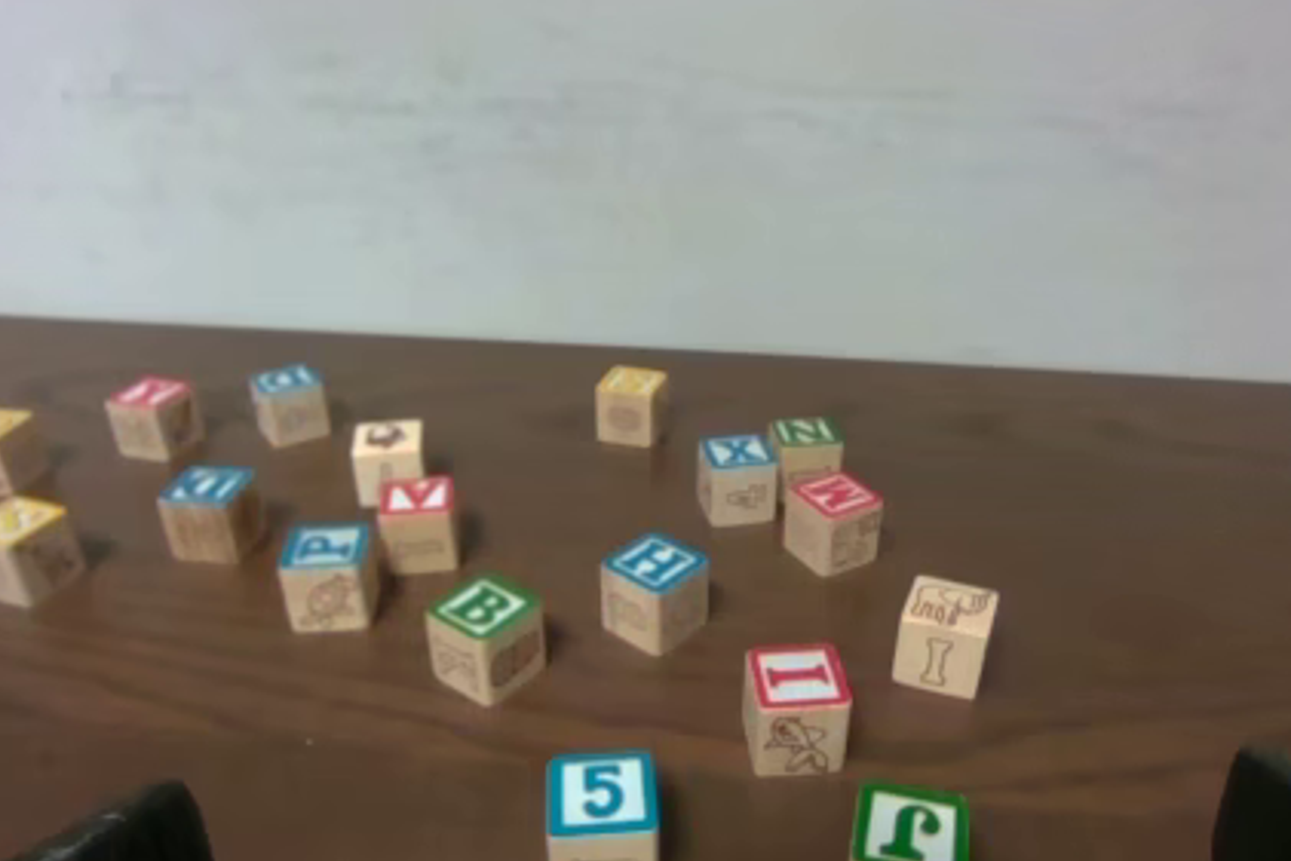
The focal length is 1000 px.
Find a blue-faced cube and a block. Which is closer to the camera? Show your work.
Blue-faced cube: pixel (326, 574), depth ~ 36.4 cm
Block: pixel (599, 813), depth ~ 26.9 cm
Comparison: 26.9 < 36.4
Answer: block
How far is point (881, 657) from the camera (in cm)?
37.5
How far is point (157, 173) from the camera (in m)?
0.602
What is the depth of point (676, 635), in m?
0.376
